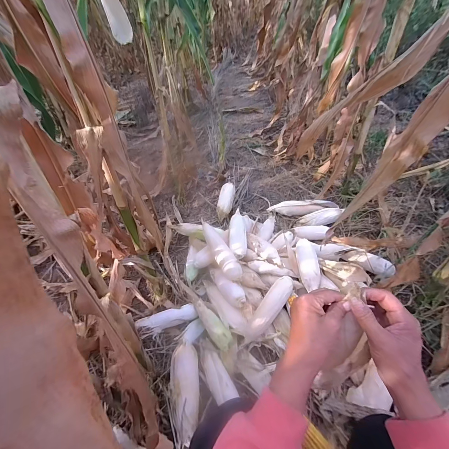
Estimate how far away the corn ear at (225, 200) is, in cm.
117.6
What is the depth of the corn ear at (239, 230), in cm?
93.9
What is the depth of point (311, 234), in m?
0.961
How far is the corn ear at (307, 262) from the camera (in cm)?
80.9
